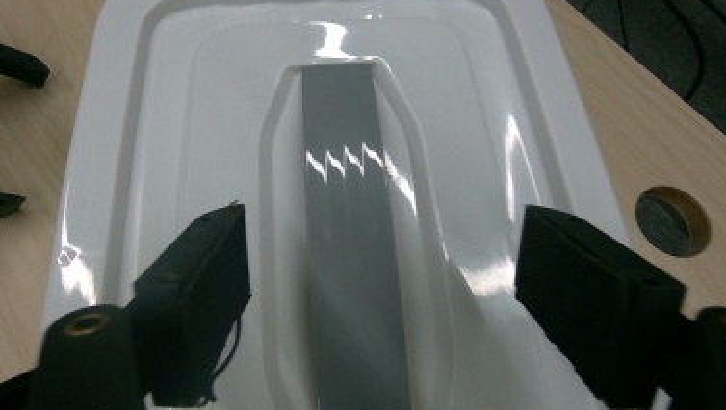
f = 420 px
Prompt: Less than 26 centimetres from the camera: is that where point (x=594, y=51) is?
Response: Nope.

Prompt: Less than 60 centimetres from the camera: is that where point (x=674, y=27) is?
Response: Nope.

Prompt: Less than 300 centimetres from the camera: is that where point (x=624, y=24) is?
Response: Yep.

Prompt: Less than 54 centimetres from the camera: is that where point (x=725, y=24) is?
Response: Nope.

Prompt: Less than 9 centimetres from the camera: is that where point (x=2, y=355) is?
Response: Nope.

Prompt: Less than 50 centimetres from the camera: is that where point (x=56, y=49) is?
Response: Yep.

